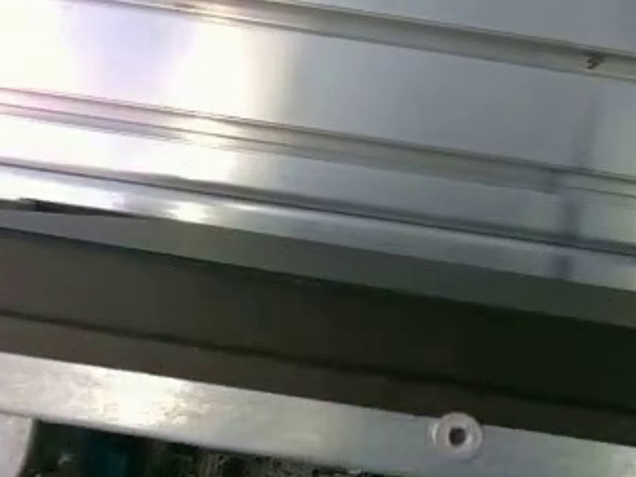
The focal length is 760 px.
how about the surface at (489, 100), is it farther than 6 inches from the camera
Yes

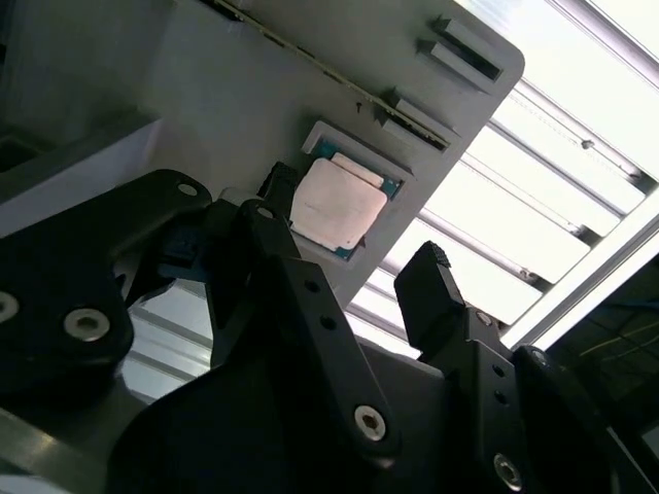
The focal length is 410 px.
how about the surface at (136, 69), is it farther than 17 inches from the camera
No

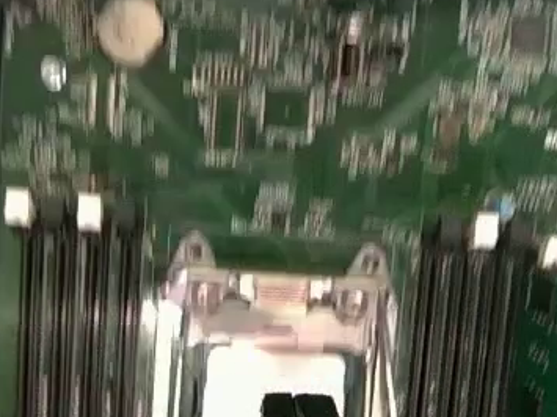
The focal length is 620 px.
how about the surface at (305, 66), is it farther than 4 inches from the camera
Yes

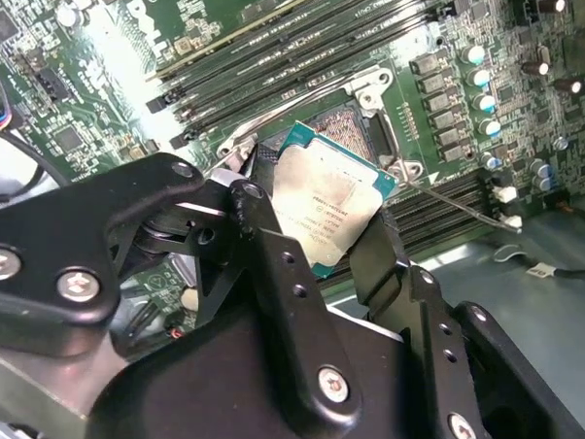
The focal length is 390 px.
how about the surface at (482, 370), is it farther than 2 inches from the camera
Yes

